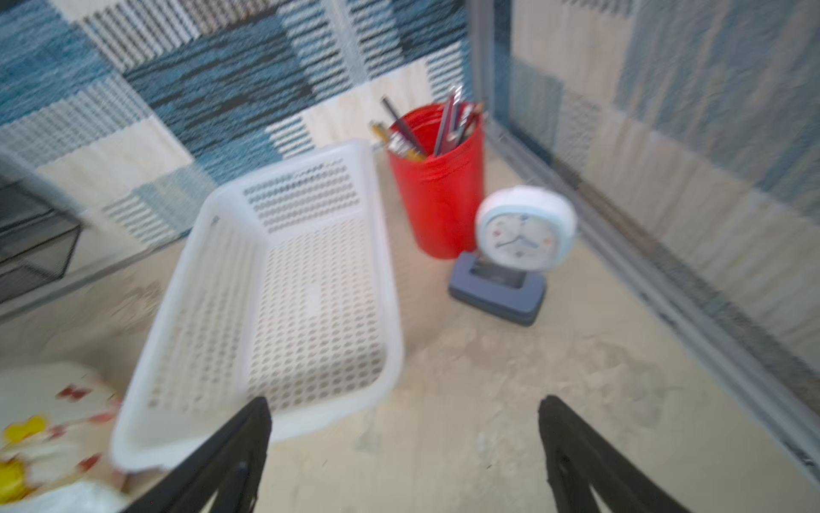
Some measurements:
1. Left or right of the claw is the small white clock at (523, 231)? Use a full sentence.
From the hand's current position, the small white clock at (523, 231) is to the right.
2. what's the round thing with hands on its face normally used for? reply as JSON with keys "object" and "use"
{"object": "clock", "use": "telling the time"}
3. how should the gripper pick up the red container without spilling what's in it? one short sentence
Grip it gently around the sides and keep it upright so the pens and tools inside don't tip out.
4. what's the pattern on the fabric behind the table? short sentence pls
It's a patchwork of blue and off-white blocks, some of them striped.
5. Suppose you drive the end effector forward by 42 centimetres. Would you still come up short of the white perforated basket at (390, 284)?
no
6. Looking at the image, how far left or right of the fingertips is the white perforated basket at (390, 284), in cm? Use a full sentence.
The side offset from the fingertips to the white perforated basket at (390, 284) works out to 1.7 centimetres to the left.
